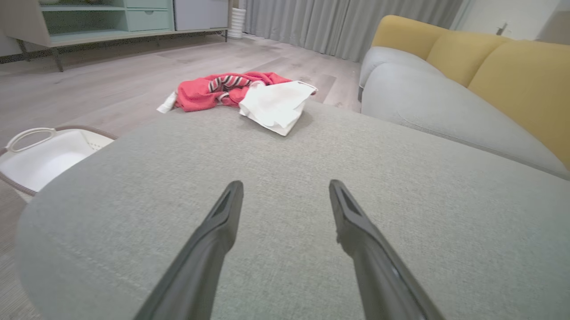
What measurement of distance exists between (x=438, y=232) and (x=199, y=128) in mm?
326

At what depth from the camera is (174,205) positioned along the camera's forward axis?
21.0 centimetres

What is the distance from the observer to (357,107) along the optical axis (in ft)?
5.43

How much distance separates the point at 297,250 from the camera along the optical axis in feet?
0.63

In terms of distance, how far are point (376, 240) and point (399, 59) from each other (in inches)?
76.82

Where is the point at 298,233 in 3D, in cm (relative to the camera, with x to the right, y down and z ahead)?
(1.3, 6.0, 20.4)

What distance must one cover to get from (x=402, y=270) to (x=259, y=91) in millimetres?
320

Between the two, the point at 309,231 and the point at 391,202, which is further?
the point at 391,202

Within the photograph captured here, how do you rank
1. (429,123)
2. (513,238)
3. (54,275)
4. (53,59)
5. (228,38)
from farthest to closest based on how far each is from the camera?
(228,38)
(53,59)
(429,123)
(513,238)
(54,275)

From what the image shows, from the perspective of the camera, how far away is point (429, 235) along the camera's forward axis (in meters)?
0.22

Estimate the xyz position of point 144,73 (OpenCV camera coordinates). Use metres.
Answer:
(-0.943, -0.648, 1.425)

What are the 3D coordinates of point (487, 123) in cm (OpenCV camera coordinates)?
(63.7, -14.6, 65.7)

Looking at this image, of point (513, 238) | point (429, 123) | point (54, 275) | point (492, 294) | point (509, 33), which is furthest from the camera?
point (509, 33)

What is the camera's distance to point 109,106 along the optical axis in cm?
102.1

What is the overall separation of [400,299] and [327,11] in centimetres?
394.9

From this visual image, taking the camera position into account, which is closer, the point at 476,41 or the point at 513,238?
the point at 513,238

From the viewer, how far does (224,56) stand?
212.9 cm

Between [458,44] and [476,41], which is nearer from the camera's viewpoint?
[476,41]

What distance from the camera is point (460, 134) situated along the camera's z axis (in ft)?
1.96

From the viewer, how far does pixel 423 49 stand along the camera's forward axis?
7.542ft

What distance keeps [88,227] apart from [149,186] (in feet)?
0.20

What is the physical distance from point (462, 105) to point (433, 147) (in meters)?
0.55

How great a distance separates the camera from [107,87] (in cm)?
117.1
